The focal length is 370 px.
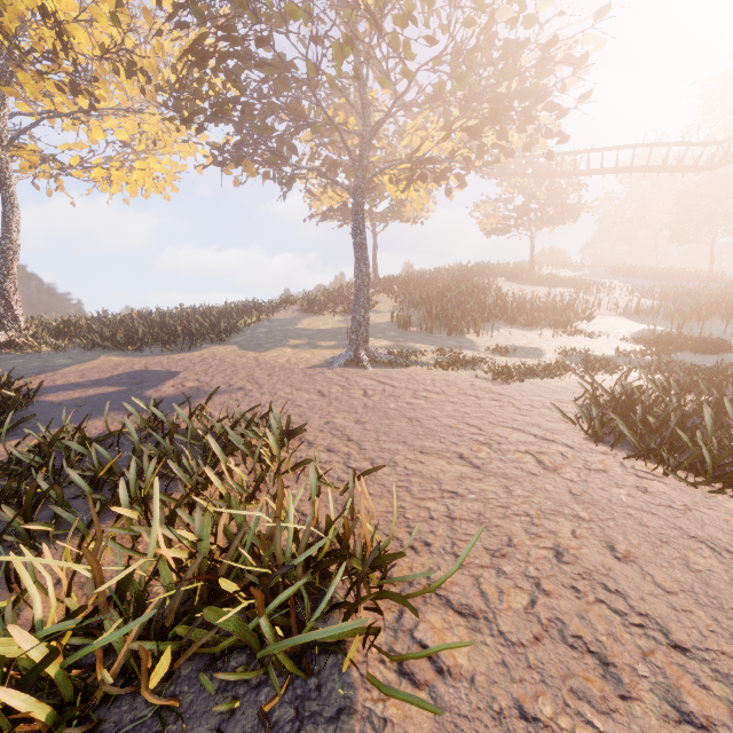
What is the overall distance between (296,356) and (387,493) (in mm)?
10072

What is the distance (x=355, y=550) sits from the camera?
11.9 feet

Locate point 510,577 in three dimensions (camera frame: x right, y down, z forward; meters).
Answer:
(1.46, 2.15, 3.72)

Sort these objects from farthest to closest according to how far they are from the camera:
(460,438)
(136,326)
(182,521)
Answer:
(136,326), (460,438), (182,521)

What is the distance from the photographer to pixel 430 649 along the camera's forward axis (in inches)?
102

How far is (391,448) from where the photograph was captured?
22.1ft

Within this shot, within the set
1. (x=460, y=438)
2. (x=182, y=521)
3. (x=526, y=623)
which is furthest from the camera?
(x=460, y=438)

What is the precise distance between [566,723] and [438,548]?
1712mm

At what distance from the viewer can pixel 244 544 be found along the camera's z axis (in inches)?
144

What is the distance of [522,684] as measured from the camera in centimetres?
279

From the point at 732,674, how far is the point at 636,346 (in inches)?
630

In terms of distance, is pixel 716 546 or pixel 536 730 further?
pixel 716 546

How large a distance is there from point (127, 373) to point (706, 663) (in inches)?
559

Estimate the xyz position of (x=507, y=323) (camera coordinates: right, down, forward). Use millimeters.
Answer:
(7984, -2424, 20688)

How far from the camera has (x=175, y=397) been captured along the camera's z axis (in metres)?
9.73

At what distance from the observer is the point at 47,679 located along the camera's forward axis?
2383 mm

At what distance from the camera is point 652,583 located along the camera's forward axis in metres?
3.72

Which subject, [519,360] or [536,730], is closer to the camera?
[536,730]

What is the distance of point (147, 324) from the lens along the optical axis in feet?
59.5

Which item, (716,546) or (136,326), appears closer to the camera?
(716,546)

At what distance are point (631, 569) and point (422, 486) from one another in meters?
2.54

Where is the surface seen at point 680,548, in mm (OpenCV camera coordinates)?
(3602, 2080, 4199)

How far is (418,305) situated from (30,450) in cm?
2156
